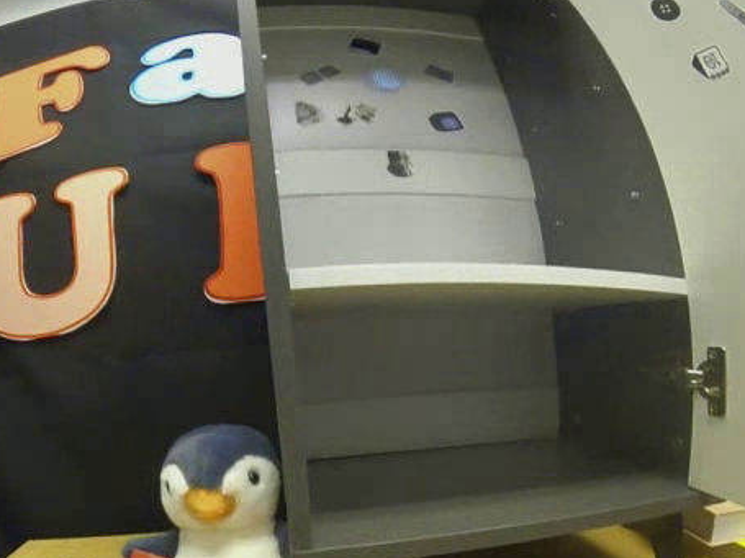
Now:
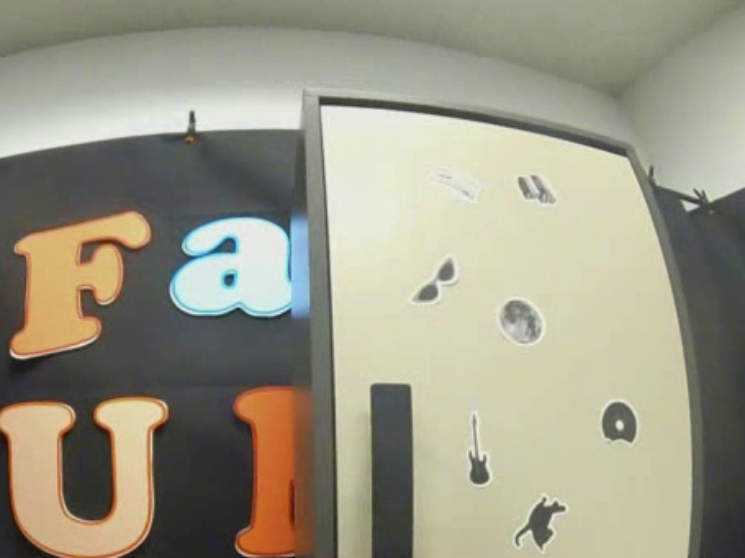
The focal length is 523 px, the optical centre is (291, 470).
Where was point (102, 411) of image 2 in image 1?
[62, 189]
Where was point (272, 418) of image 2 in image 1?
[235, 167]
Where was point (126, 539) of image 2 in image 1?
[89, 303]
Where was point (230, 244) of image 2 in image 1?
[187, 52]
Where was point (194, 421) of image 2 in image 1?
[155, 183]
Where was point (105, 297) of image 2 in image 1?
[66, 106]
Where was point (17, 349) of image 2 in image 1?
out of view
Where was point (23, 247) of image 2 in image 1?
out of view
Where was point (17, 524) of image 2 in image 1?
out of view
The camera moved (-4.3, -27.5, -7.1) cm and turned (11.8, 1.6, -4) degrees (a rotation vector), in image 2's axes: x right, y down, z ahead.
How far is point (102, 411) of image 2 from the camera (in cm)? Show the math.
Same point in image 1: (62, 189)
Lens distortion: too large to triangulate
Depth by eye ≈ 84.6 cm
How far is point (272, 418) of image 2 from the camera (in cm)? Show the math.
Same point in image 1: (235, 167)
Lens distortion: too large to triangulate
Depth by eye ≈ 83.1 cm
